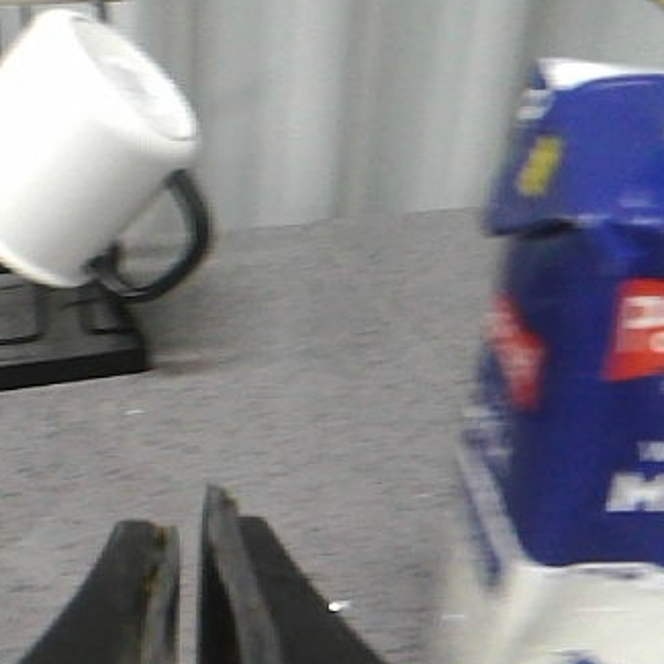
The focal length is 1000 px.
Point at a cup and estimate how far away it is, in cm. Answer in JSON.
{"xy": [74, 131], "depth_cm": 39.5}
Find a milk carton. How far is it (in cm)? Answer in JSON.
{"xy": [642, 581], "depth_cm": 20.8}
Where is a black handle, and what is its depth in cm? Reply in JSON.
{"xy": [101, 266], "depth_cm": 45.5}
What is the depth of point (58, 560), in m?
0.383
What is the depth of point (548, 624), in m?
0.217
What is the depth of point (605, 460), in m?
0.193
